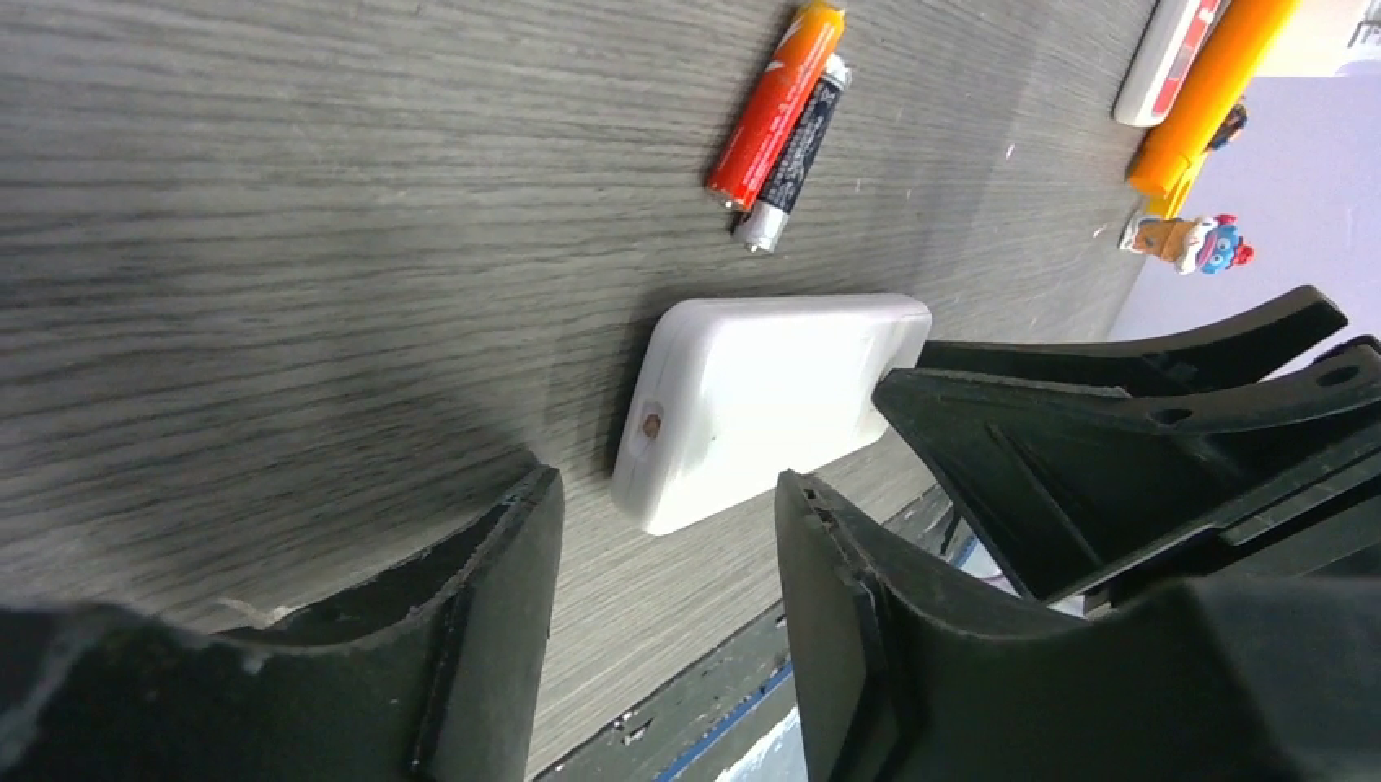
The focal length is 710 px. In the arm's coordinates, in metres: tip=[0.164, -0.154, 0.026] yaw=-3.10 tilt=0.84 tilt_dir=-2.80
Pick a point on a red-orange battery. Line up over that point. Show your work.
Red-orange battery: pixel (793, 72)
Where the gripper would land: (648, 461)
Offset right in the picture ≈ 0.047 m
Offset up in the picture ≈ 0.071 m
Picture right, in the arm's axes = (cos(yaw), sin(yaw)) = (cos(-3.10), sin(-3.10)) = (-0.999, -0.042)
Picture up, in the arm's axes = (-sin(yaw), cos(yaw)) = (0.042, -0.999)
Move = offset right × picture right + offset up × picture up = 0.047 × (-0.999, -0.042) + 0.071 × (0.042, -0.999) = (-0.044, -0.073) m
Target = tip + move = (0.164, -0.154) + (-0.044, -0.073) = (0.120, -0.227) m
Length of the move = √((-0.044)² + (-0.073)²) = 0.085 m
Already lined up (within 0.02 m)? 0.085 ≥ 0.02, so no
